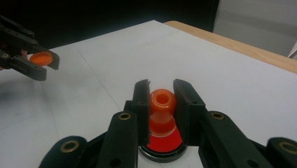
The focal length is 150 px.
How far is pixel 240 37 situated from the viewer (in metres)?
1.467

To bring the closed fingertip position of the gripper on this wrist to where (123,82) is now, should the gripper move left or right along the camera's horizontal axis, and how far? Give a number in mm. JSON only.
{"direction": "left", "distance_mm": 57}

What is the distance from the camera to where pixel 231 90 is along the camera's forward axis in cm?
25.7

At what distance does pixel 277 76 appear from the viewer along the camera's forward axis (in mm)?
277

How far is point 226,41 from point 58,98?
0.445m

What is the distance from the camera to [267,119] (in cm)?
20.8

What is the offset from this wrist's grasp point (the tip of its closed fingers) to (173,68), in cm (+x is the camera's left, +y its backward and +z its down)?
(-4.5, -20.3, -3.7)

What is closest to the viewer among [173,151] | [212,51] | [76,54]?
[173,151]

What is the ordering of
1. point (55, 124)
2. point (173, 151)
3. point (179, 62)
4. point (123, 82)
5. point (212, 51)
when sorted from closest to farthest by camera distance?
point (173, 151) → point (55, 124) → point (123, 82) → point (179, 62) → point (212, 51)

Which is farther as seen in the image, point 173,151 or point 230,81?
point 230,81

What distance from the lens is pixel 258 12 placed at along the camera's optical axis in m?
1.263

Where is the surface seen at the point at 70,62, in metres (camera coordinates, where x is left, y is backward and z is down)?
(0.185, -0.360, -0.050)

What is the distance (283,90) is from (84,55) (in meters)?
0.416

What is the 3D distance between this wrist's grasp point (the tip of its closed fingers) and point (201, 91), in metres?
0.168

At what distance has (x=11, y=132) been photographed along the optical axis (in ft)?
0.718

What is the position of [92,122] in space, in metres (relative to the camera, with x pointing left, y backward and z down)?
(0.081, -0.223, 0.058)

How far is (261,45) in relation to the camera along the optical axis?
134.5 centimetres

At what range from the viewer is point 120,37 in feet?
1.498

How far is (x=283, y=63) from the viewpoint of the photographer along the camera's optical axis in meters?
0.331

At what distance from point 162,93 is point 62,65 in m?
0.340

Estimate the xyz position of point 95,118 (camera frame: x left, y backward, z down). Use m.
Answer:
(0.080, -0.230, 0.052)

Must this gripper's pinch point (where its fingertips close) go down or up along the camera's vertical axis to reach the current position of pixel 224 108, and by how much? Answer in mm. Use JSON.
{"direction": "down", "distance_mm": 31}

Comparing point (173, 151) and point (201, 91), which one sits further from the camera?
point (201, 91)

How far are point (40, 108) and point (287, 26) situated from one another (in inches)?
63.32

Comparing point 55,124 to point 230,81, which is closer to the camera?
point 55,124

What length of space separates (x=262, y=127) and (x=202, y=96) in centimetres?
8.7

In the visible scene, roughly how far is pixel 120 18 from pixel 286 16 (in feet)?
4.138
